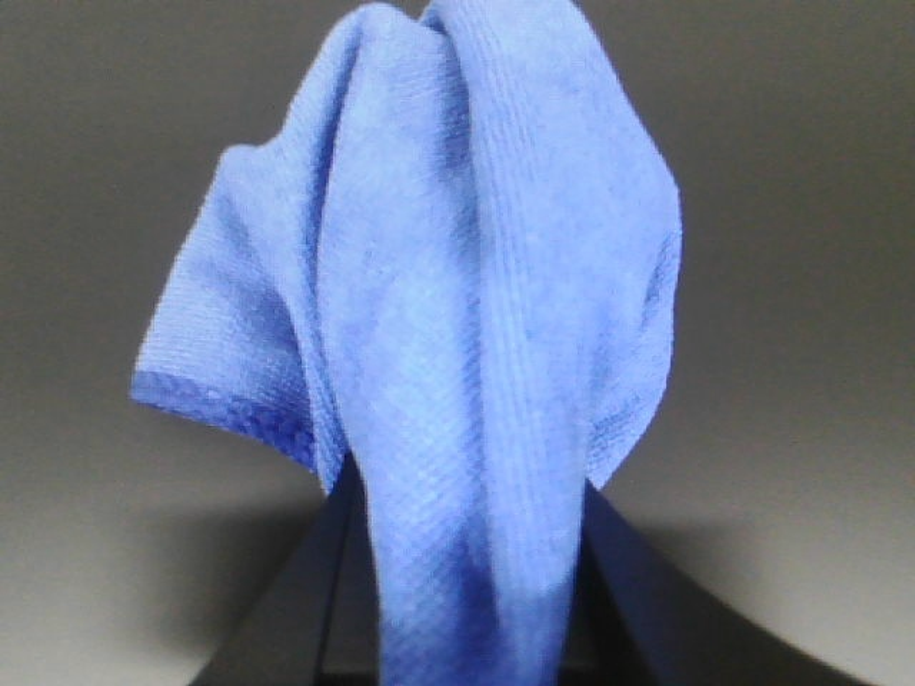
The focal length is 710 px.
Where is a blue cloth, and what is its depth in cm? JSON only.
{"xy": [458, 316], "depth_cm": 9.5}
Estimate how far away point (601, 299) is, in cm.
10.7
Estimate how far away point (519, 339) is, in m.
0.091
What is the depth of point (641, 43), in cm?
16.6
